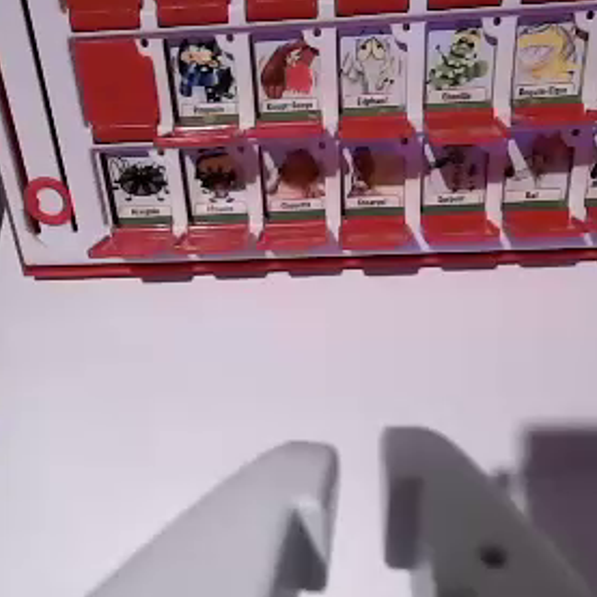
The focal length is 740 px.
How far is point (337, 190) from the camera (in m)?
0.29
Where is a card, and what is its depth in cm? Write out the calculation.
Pixel: (552, 46)
Edges: (516, 60), (583, 65)
Size in the image = sqrt((583 - 516)^2 + (65 - 60)^2) = 67 px
Physical size ≈ 2.4 cm
Distance = focal length * physical size / size in the image = 740 * 2.4 / 67 = 26.5 cm
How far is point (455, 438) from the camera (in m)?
0.29
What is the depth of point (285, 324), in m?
0.31
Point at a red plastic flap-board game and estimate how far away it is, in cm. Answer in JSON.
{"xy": [240, 78], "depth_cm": 27.5}
